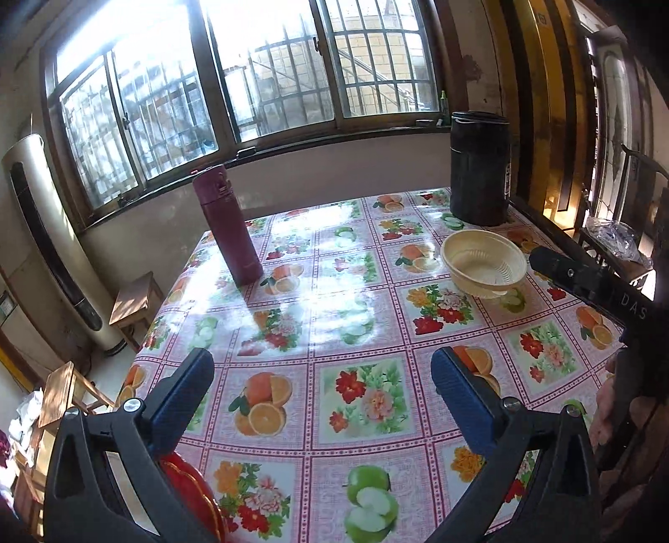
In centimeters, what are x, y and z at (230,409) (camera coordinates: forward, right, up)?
(27.4, -11.4, -16.8)

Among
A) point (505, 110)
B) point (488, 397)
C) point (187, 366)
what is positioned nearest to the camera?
point (488, 397)

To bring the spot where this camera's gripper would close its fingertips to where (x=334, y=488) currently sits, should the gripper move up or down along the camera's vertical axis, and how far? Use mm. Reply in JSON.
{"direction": "down", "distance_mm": 170}

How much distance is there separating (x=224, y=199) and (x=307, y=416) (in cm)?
34.2

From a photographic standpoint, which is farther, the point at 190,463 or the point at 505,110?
the point at 505,110

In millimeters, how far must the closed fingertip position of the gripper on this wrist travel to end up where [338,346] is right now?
205

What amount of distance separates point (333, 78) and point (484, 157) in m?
1.038

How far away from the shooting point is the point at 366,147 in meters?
1.164

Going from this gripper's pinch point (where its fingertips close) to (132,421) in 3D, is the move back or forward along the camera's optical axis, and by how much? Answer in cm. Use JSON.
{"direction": "back", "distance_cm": 7.7}

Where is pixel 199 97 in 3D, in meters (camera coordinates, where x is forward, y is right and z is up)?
(1.072, -0.686, 0.982)

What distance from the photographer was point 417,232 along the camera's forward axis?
20.02 inches

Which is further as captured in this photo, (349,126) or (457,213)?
(349,126)

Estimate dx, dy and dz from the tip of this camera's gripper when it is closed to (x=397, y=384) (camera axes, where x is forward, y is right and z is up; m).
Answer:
(0.134, 0.085, -0.090)

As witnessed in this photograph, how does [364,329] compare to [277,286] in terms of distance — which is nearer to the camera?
[364,329]

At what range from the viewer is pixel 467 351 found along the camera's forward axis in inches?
10.71

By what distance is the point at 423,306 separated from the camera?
34.8 centimetres

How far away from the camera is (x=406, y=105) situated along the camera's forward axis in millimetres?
1238

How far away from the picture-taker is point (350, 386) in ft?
0.908

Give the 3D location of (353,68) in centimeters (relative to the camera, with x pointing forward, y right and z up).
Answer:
(111.6, 17.9, 116.8)

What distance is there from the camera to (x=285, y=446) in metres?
0.228

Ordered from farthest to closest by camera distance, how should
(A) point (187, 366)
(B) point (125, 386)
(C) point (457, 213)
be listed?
(C) point (457, 213)
(B) point (125, 386)
(A) point (187, 366)

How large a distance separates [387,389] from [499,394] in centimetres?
13.5

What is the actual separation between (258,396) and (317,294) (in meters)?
0.190

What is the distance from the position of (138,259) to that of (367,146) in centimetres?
163.3

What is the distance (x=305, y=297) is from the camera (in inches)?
16.50

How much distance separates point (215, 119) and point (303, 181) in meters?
0.635

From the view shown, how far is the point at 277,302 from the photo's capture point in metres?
0.422
